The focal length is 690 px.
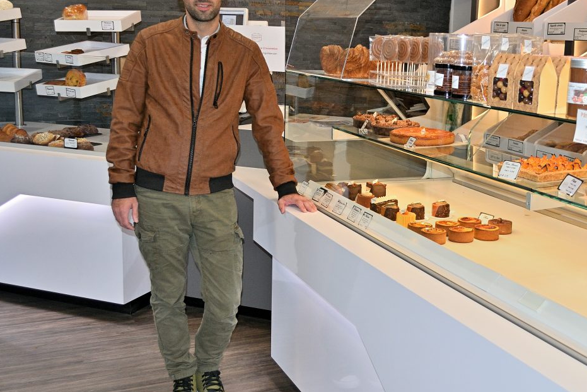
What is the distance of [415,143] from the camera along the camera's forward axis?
2.23 m

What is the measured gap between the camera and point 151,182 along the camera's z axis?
249cm

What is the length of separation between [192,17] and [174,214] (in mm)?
702

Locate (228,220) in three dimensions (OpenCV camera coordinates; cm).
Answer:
(-24, 9, 261)

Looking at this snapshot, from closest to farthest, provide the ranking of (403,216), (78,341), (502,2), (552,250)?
(552,250) → (403,216) → (78,341) → (502,2)

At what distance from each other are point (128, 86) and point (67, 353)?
4.81 feet

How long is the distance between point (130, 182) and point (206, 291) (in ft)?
1.68

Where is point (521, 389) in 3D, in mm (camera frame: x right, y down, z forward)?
(481, 408, 1447)

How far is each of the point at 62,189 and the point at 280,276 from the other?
4.93 feet

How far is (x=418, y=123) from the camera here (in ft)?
7.63

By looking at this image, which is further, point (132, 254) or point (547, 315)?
point (132, 254)

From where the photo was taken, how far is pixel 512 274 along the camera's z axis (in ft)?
5.70

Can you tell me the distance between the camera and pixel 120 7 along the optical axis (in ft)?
14.0

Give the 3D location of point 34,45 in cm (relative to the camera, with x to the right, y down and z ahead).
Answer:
(-151, -88, 409)

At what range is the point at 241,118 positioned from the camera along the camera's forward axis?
384cm

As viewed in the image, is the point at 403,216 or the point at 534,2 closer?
the point at 403,216

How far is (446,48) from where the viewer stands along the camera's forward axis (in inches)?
87.8

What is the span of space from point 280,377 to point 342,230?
3.22ft

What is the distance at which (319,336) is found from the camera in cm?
251

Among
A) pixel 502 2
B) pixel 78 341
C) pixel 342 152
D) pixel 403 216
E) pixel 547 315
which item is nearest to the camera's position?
pixel 547 315

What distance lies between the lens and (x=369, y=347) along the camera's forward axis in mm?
2119

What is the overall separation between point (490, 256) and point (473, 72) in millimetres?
543

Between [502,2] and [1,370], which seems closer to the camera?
[1,370]
